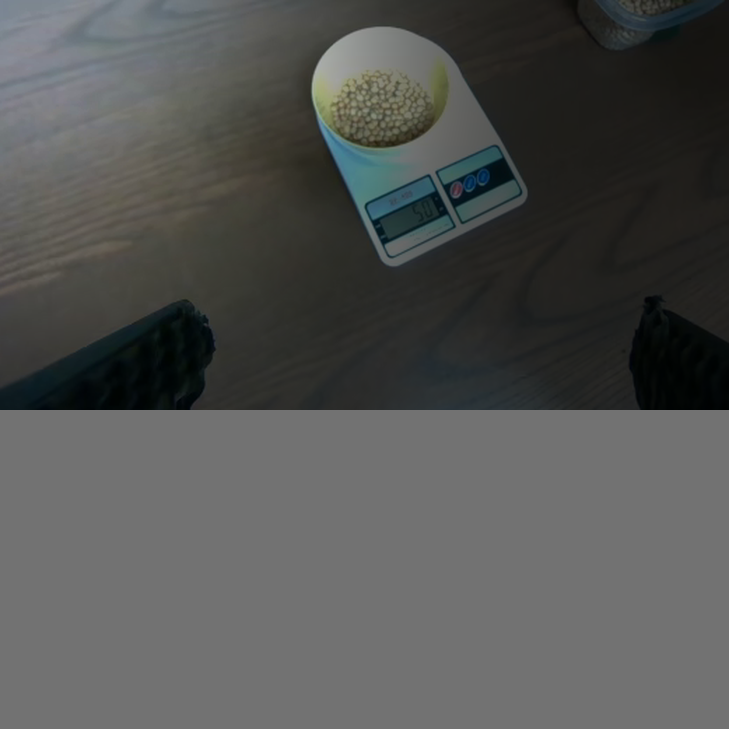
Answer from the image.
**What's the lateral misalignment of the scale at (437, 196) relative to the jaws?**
right 0.010 meters

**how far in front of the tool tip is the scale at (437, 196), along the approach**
0.299 meters

